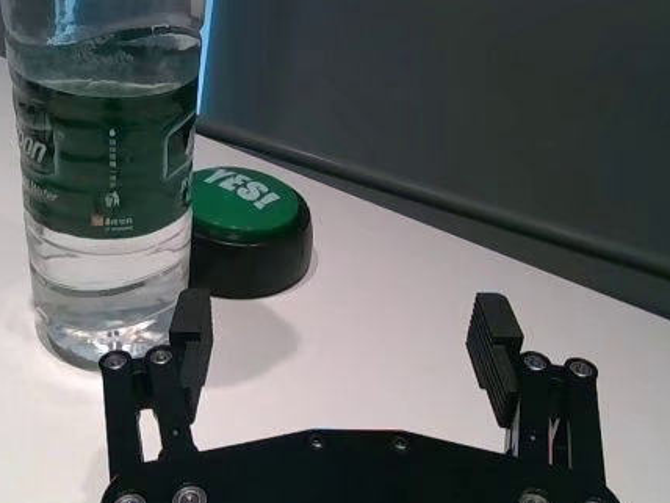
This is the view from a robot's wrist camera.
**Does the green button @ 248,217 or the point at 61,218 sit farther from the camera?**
The green button @ 248,217

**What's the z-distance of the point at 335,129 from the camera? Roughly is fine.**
85 cm

